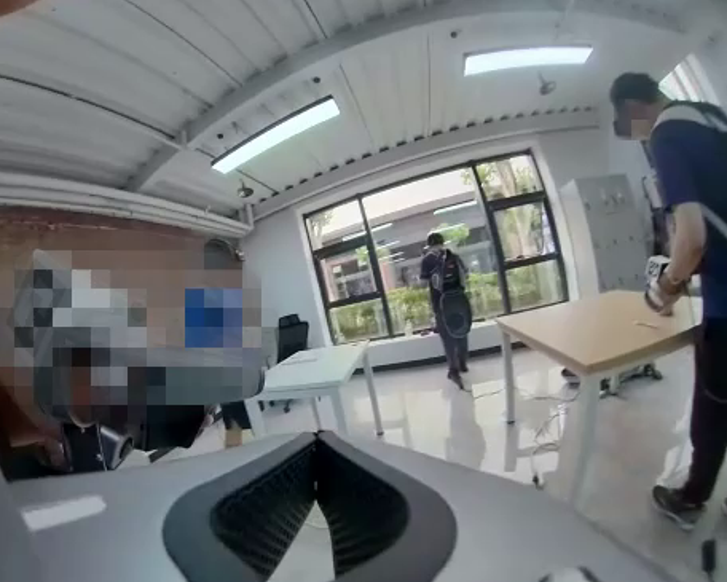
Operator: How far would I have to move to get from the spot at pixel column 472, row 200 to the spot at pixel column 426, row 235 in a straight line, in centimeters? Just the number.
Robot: 80.6
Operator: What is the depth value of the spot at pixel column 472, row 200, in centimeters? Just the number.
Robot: 321.2
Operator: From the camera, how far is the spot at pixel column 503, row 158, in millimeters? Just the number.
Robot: 3048
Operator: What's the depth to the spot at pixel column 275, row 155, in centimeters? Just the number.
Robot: 242.9
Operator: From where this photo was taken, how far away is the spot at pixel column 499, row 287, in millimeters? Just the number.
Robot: 3164
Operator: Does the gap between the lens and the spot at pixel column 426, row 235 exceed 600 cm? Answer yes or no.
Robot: No.
